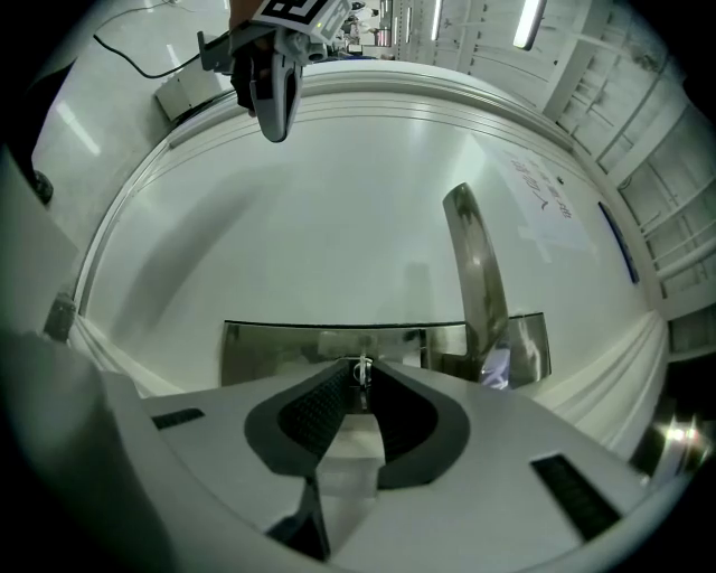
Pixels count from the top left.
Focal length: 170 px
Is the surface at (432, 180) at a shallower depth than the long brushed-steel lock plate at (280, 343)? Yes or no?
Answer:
No
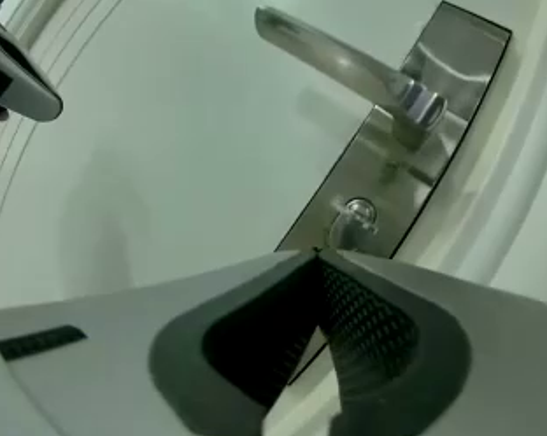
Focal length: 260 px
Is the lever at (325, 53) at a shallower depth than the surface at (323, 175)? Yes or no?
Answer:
Yes
